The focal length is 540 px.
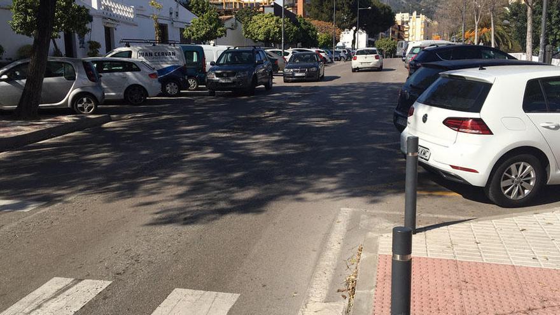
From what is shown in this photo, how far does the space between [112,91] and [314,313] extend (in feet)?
46.7

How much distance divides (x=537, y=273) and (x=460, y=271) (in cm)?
62

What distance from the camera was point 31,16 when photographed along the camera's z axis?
2114 centimetres

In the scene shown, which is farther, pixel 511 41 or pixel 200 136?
pixel 511 41

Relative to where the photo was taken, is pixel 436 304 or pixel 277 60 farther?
pixel 277 60

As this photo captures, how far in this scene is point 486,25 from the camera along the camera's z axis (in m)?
63.0

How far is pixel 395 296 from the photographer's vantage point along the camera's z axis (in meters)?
2.88

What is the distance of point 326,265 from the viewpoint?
489 centimetres

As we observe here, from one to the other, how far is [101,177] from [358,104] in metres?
9.86

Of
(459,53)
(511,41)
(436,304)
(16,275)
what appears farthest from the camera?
(511,41)

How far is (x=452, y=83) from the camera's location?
6762 millimetres

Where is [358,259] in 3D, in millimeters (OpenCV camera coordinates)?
(710, 920, 4840)

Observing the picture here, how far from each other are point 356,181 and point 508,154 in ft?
7.21

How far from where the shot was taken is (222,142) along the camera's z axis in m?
10.5

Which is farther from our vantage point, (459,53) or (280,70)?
(280,70)

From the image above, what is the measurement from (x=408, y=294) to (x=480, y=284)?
1.56 metres

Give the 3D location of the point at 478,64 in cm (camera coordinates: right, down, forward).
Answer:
(349, -163, 941)

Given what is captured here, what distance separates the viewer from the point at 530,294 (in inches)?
157

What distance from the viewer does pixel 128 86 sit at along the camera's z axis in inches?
665

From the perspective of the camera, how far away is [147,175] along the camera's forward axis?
26.4 ft

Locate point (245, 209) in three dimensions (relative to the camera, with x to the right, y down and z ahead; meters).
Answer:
(-0.42, 0.62, 6.41)

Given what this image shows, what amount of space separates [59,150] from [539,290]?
347 inches

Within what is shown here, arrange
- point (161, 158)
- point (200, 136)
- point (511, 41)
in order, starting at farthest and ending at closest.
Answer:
1. point (511, 41)
2. point (200, 136)
3. point (161, 158)
